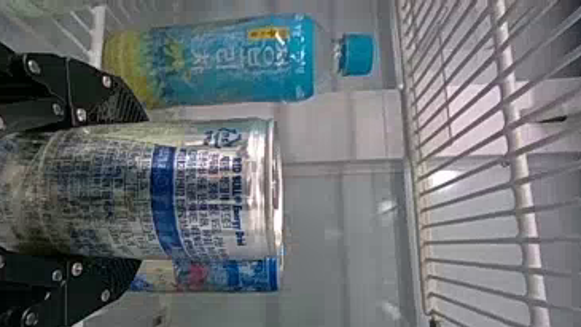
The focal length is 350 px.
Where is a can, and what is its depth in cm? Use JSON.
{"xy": [145, 190], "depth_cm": 11.2}
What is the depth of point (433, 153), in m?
0.330
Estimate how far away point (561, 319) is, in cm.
36.1
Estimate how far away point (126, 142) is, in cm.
12.3
